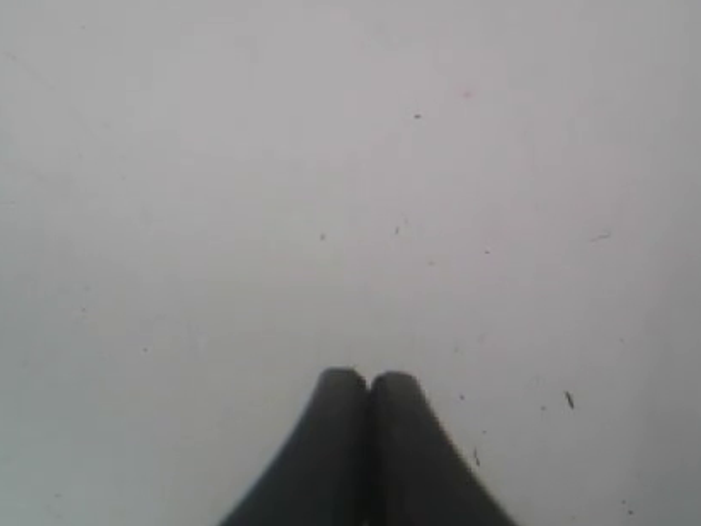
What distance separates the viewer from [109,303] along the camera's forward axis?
0.859 ft

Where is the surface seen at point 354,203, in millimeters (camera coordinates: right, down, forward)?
(1, -19, 269)

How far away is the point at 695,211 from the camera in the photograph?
0.889 ft

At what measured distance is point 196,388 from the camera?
25.8cm

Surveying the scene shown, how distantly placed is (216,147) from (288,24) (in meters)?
0.049

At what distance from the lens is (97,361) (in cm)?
25.9

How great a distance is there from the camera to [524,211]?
0.270 meters

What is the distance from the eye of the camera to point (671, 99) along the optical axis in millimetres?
278

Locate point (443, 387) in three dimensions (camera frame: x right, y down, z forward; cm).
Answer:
(2.9, 3.8, 26.0)

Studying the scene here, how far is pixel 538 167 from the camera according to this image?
27.2 cm

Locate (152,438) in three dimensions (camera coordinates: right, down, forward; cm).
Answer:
(-5.9, 5.2, 25.5)

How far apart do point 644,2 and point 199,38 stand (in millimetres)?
152

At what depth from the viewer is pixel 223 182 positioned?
0.269 metres

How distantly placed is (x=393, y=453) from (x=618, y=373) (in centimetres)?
18.5

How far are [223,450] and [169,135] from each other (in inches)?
3.97

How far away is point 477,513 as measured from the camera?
0.273 feet

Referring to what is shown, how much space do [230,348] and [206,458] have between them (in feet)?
0.108

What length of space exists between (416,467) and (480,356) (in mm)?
174
